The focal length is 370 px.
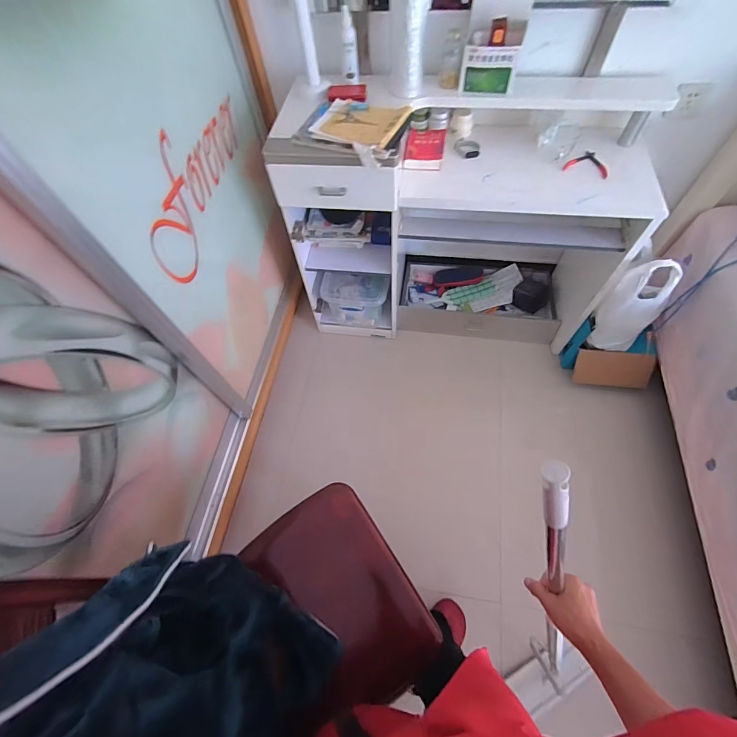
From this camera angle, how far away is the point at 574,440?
158.7 centimetres

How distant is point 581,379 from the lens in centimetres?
146.4

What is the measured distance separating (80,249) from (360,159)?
0.623 meters

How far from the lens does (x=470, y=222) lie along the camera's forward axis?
1.234 m

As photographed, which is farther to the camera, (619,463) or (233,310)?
(619,463)

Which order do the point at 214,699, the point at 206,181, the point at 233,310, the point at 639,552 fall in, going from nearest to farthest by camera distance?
the point at 214,699 → the point at 206,181 → the point at 233,310 → the point at 639,552

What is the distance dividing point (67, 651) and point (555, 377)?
1.679m

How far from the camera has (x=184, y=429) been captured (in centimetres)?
105.5

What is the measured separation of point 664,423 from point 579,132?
1.012 meters

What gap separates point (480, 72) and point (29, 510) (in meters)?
1.428

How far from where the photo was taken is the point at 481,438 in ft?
4.661

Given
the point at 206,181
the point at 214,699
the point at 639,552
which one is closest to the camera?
the point at 214,699

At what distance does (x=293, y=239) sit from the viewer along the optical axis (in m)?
1.197

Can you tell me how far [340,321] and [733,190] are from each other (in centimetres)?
142.0

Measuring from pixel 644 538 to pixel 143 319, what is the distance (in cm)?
175.6

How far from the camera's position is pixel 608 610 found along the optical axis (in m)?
1.372

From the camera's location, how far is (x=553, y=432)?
1640 mm

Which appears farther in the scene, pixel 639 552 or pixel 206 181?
pixel 639 552

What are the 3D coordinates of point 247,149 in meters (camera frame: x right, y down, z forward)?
(-0.380, -0.686, 1.144)

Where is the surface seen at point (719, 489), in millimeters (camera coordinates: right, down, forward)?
(1017, 350, 1058)

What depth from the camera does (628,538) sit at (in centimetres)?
138.9

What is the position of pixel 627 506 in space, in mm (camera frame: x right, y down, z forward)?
(1002, 533, 1415)
